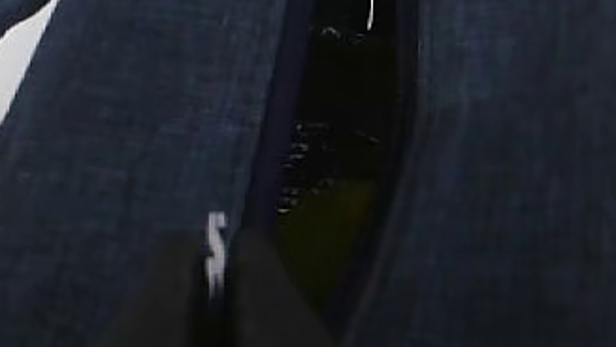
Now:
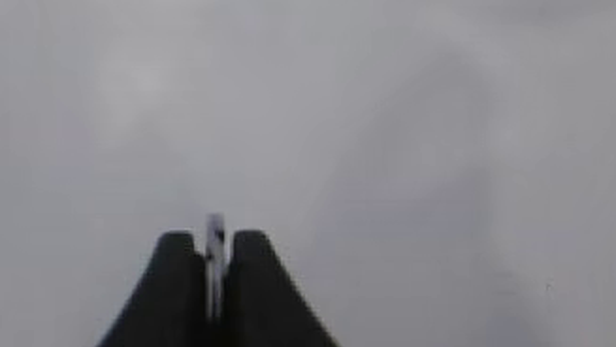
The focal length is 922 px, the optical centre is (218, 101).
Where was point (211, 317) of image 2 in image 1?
on the gripper
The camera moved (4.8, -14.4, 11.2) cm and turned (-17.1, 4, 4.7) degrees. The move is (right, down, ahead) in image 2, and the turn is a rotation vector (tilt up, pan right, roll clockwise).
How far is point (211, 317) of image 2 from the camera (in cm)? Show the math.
Same point in image 1: it moves with the camera, so can't triangulate
Depth: about 10.1 cm
